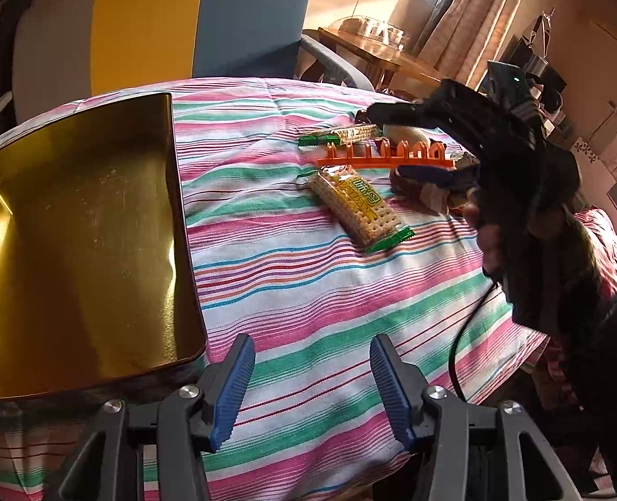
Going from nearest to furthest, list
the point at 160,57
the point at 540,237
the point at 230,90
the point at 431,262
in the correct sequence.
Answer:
the point at 540,237
the point at 431,262
the point at 230,90
the point at 160,57

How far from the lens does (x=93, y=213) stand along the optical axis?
0.603 feet

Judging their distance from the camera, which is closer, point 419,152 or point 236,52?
point 419,152

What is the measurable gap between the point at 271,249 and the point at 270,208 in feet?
0.150

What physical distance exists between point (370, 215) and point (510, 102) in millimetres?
159

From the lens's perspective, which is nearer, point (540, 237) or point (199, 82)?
point (540, 237)

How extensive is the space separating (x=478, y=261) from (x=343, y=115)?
287 millimetres

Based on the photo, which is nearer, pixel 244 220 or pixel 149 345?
pixel 149 345

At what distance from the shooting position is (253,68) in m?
0.794

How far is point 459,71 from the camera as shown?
1116 millimetres

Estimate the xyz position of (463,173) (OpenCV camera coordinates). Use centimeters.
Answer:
(14.9, -7.7, 22.5)

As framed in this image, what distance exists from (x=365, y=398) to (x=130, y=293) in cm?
17.7

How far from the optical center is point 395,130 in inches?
12.94

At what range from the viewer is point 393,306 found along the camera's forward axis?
0.206m

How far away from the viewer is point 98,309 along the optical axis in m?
0.144

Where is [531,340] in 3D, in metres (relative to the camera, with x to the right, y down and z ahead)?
(0.275, 0.106, 0.235)

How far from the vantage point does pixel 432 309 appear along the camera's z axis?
0.214 metres

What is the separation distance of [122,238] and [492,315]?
351 mm

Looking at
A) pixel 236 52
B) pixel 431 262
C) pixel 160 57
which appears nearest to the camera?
pixel 431 262

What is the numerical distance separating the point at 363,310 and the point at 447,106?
0.506ft

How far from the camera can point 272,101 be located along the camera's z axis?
1.208 ft

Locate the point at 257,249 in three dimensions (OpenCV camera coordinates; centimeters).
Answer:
(-3.9, -0.1, 20.8)

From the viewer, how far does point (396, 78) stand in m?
1.257
